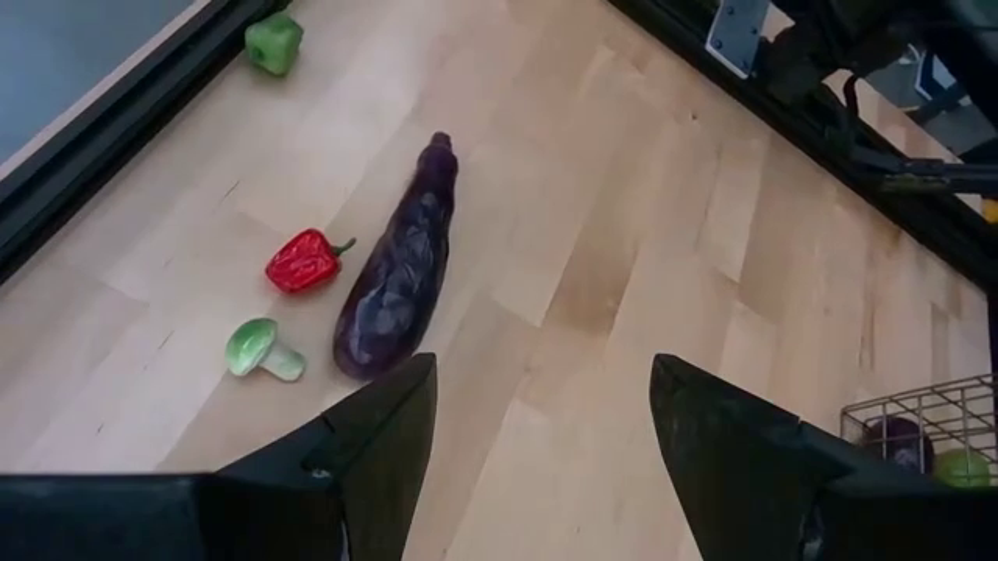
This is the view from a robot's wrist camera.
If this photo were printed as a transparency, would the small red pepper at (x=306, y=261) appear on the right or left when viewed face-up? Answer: left
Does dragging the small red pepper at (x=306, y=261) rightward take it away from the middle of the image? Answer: no
